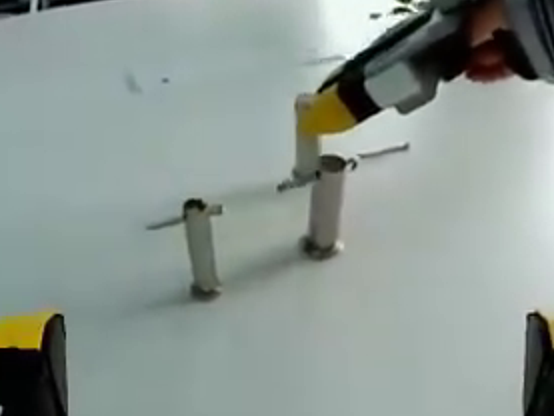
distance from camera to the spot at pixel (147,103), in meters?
0.434 m

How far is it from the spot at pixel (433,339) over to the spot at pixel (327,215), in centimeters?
9.6 cm

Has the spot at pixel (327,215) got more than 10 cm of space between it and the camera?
yes

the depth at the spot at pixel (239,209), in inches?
12.0 in

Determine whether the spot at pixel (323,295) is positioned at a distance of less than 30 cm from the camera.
yes

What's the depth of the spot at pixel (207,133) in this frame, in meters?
0.385 m

